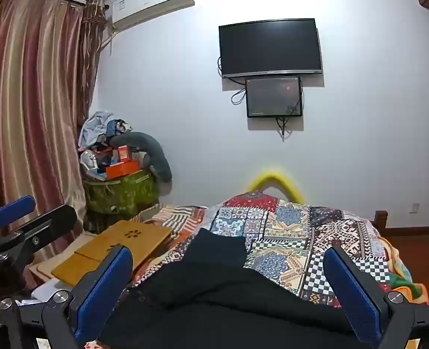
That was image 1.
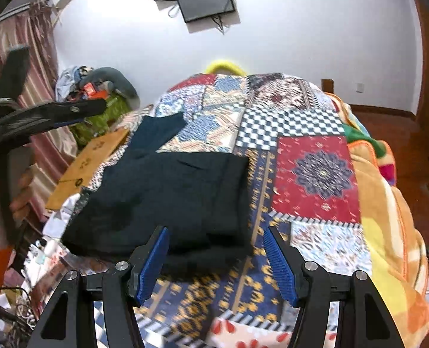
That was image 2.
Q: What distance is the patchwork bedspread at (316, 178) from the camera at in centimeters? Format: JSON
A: {"estimate_cm": 30}
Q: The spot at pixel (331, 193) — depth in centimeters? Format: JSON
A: {"estimate_cm": 27}
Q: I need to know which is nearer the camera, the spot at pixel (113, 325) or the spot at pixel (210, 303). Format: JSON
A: {"estimate": "spot at pixel (113, 325)"}
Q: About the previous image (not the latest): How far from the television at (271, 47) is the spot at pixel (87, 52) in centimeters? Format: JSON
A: {"estimate_cm": 172}
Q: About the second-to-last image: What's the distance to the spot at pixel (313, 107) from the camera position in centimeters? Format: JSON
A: {"estimate_cm": 150}
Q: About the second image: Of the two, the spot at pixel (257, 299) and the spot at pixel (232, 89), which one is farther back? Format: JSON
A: {"estimate": "spot at pixel (232, 89)"}
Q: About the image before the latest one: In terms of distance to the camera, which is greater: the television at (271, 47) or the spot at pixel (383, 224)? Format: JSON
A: {"estimate": "television at (271, 47)"}
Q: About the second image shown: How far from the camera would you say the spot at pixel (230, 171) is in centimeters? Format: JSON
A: {"estimate_cm": 26}
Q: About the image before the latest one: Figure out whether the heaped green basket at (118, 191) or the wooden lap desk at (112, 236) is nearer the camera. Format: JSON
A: {"estimate": "wooden lap desk"}
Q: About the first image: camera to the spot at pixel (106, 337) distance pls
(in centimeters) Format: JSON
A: {"estimate_cm": 37}
